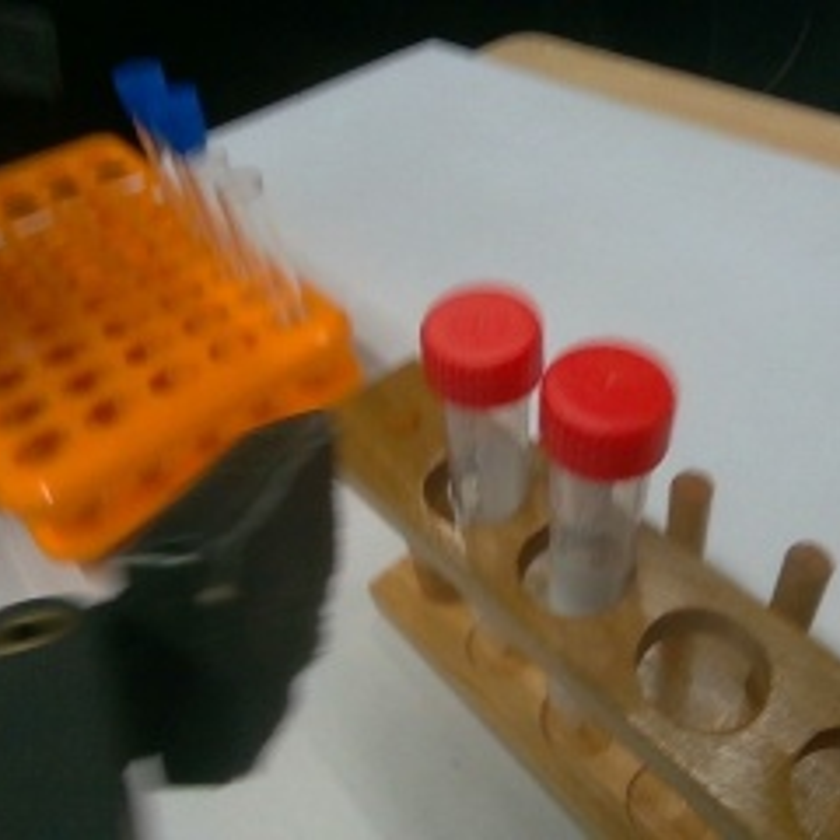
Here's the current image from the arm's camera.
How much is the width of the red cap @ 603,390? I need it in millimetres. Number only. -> 19
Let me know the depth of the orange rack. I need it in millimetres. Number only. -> 267
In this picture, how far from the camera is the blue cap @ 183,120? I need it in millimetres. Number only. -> 257
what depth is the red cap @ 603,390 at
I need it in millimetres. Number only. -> 113
